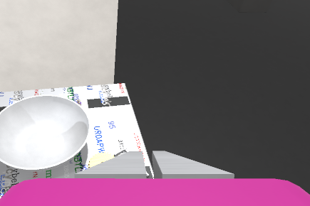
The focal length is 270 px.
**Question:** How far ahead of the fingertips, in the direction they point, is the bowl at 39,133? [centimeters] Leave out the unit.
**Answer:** 32.3

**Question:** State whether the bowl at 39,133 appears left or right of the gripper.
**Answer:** left

